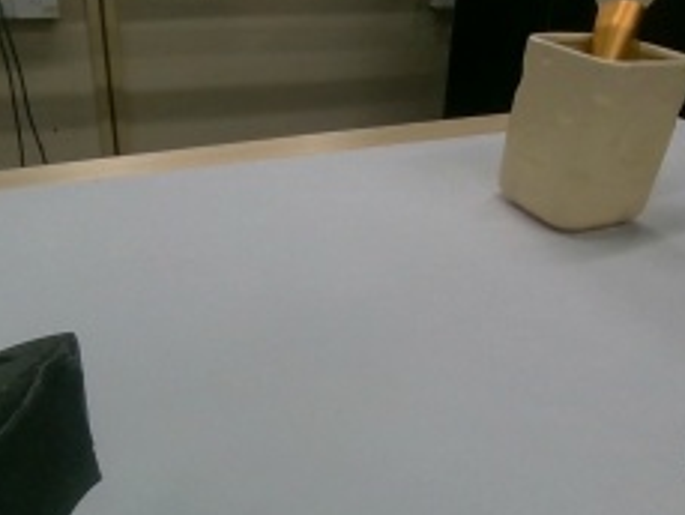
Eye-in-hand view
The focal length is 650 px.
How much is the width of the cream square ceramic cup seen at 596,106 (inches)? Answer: 3.8 inches.
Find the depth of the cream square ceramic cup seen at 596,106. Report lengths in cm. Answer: 37.5 centimetres.
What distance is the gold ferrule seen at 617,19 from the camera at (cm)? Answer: 40.0 centimetres.
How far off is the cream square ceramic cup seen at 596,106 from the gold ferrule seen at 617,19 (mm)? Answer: 71 millimetres.
